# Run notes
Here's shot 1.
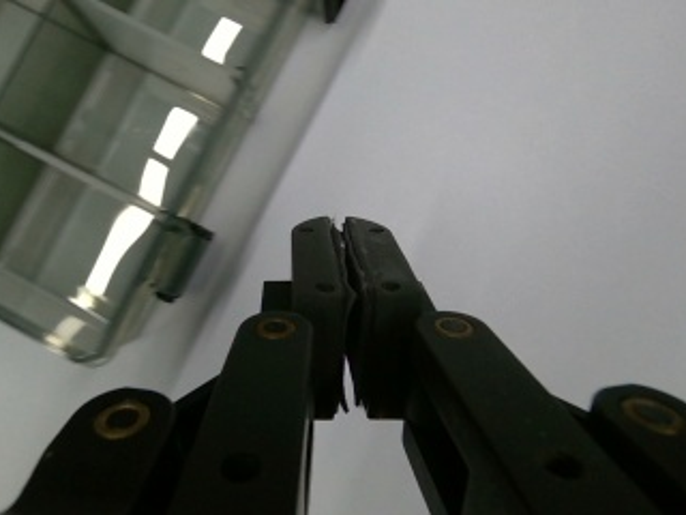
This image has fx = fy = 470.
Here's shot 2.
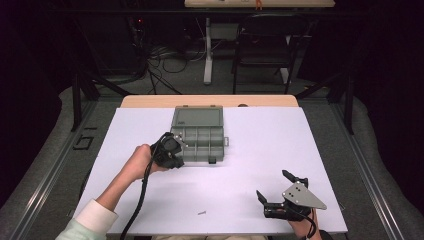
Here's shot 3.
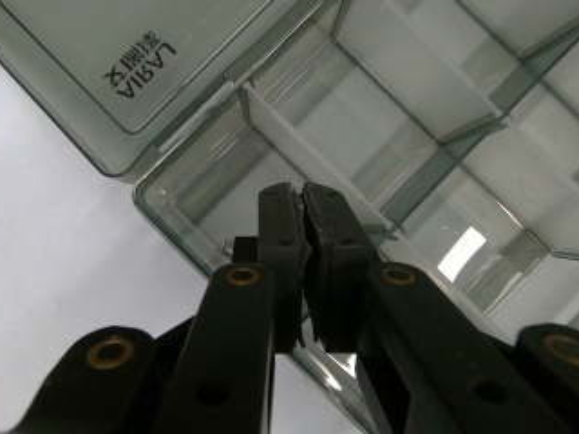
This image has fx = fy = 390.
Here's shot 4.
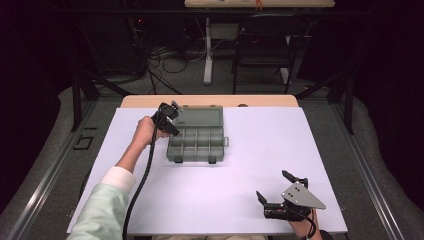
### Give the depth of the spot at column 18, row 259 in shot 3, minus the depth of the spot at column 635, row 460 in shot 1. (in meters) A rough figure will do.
0.10 metres.

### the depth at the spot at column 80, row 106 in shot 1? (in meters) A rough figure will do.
0.17 metres.

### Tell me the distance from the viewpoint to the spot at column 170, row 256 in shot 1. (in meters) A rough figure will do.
0.14 metres.

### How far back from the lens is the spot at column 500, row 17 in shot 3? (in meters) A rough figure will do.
0.16 metres.

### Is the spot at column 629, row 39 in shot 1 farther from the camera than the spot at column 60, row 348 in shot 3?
Yes.

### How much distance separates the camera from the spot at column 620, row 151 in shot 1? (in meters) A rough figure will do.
0.19 metres.

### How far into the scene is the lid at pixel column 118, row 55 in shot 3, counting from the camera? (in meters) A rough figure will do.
0.14 metres.

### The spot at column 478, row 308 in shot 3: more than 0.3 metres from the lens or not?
No.

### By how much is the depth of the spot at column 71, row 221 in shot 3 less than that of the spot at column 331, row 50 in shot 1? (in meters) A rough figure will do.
0.03 metres.

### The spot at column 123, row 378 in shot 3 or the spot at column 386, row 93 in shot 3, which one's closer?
The spot at column 123, row 378 in shot 3.

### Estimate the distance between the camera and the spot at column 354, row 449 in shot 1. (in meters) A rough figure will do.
0.18 metres.

